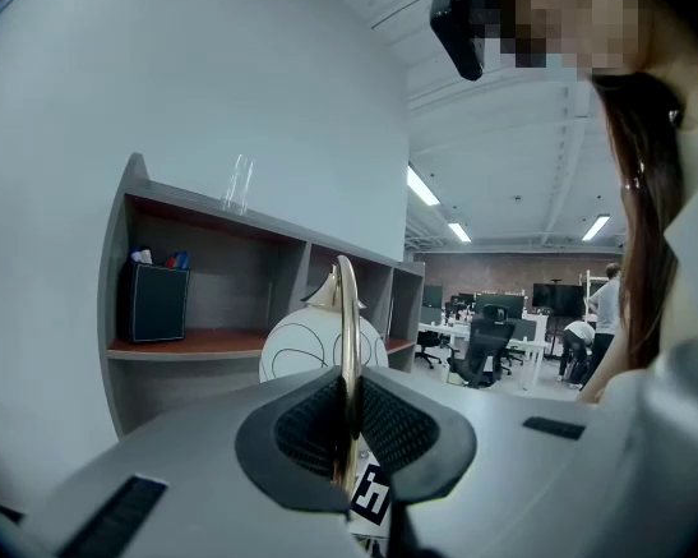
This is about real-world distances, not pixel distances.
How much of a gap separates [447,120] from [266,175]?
79.02 inches

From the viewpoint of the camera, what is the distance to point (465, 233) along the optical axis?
358.1 cm

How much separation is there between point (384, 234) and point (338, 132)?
0.430 meters

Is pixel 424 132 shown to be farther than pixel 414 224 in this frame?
No

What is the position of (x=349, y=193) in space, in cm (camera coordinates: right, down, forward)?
(0.0, -29.4, 62.7)

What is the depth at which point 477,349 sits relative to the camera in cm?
165.5

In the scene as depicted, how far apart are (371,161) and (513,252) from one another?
200.09 inches

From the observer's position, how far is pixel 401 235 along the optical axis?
0.887 metres

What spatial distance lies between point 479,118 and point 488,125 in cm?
14.6

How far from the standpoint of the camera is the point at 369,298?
61.2cm

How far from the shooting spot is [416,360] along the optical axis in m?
3.177

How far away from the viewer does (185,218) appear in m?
0.261

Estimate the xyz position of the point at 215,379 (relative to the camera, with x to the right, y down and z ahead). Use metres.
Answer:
(-0.297, 0.227, 0.352)

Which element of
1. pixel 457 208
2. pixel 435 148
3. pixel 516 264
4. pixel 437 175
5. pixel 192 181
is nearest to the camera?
pixel 192 181

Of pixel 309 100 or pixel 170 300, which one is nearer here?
pixel 170 300

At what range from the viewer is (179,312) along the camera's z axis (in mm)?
241

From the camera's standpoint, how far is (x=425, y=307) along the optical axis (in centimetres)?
276.6

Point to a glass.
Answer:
[237, 184]
